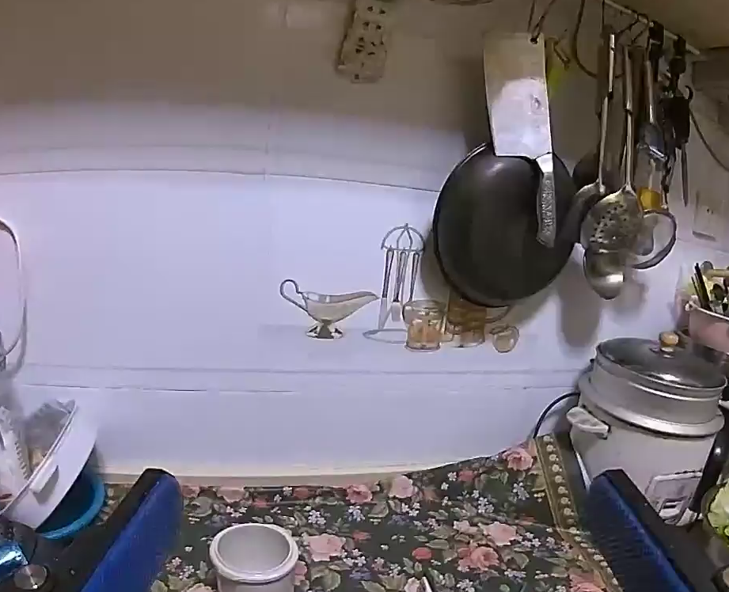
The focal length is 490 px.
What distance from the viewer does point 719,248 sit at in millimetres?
834

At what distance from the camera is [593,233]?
653 millimetres

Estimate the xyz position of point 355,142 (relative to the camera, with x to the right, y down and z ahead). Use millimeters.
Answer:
(-13, -202, 619)

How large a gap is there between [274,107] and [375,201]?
18.4cm

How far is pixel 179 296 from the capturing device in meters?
0.606

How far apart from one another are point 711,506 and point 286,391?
652 millimetres

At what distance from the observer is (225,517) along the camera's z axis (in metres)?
0.617

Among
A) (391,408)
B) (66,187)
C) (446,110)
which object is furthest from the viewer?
(391,408)

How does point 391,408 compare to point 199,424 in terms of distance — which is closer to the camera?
point 199,424

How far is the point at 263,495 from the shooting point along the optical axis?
670 millimetres

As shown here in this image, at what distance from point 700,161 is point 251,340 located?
889 mm

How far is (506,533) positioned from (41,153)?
0.840m

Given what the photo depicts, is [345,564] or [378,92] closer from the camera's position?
[345,564]

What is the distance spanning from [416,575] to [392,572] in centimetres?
3.2

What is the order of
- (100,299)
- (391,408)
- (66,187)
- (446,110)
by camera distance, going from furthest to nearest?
1. (391,408)
2. (446,110)
3. (100,299)
4. (66,187)

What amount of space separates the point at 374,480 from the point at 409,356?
0.670 feet

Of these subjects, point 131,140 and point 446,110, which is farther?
point 446,110

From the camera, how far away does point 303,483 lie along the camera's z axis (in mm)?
694

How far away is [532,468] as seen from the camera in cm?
68.4

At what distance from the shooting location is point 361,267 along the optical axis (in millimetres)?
659

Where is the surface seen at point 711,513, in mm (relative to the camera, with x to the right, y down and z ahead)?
(493, 299, 511)

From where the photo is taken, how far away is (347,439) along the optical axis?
709mm

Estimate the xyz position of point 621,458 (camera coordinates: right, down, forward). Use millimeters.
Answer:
(371, 229, 603)
